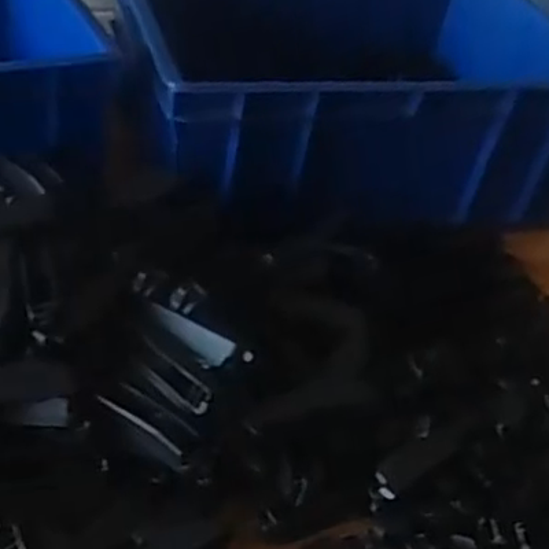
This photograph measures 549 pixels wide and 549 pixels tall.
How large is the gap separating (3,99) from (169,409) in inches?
9.43

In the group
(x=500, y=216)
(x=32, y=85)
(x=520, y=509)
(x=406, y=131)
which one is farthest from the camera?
(x=500, y=216)

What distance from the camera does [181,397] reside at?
1.306 ft

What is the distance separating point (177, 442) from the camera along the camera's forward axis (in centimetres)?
38.2

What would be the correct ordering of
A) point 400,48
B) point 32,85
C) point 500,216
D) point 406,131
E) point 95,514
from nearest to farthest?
point 95,514 < point 32,85 < point 406,131 < point 500,216 < point 400,48

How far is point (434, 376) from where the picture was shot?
0.478 m

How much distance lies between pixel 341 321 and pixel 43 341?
6.65 inches

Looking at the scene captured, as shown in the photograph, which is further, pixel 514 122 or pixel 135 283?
pixel 514 122

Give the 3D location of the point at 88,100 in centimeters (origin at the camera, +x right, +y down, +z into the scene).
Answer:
(-12.2, -11.4, 53.3)

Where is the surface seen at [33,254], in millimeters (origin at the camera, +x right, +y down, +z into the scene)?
(-125, -10, 415)

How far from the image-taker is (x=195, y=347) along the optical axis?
41.7cm

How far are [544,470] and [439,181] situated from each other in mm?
236

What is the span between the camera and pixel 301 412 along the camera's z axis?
421mm

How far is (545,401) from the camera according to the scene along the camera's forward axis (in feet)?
1.581

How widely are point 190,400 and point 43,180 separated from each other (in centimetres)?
17.3

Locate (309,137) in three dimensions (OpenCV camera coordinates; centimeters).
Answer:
(2.3, -9.0, 54.8)

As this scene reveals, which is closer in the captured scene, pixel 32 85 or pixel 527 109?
pixel 32 85

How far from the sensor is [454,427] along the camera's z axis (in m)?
0.453

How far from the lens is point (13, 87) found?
1.656ft

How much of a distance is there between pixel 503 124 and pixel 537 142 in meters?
0.033

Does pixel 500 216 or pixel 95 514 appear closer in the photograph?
pixel 95 514

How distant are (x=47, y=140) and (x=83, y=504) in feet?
0.822

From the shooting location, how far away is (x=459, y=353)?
51.1 centimetres
